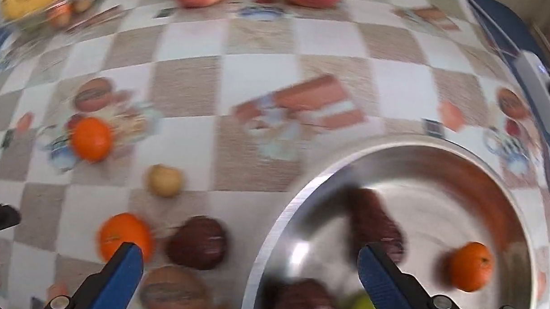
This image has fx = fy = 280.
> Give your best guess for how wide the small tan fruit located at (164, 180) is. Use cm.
3.0 cm
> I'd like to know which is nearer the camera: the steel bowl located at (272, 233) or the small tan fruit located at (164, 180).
the steel bowl
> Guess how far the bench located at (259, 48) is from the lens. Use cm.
24.3 cm
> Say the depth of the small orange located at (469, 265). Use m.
0.138 m
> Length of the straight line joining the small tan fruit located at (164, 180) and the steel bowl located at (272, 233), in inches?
3.3 in
